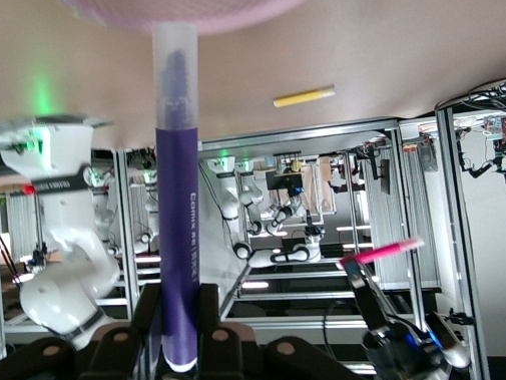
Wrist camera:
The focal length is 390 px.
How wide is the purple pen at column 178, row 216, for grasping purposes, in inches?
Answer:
0.6 in.
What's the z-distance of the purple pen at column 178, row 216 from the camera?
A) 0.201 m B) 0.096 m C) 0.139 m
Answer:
C
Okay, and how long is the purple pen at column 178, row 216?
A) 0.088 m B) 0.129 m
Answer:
B
